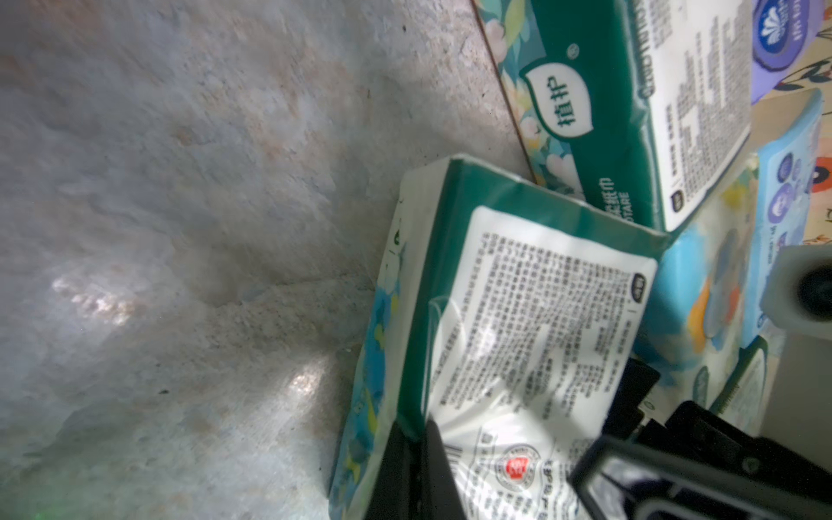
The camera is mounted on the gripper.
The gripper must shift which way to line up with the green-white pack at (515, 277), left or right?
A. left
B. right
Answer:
B
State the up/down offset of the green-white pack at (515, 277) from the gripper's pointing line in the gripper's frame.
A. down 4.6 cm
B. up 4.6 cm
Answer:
B
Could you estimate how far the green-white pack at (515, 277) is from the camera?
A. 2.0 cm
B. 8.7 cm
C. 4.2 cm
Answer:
B
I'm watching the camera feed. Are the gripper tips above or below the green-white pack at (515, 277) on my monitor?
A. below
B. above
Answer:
A
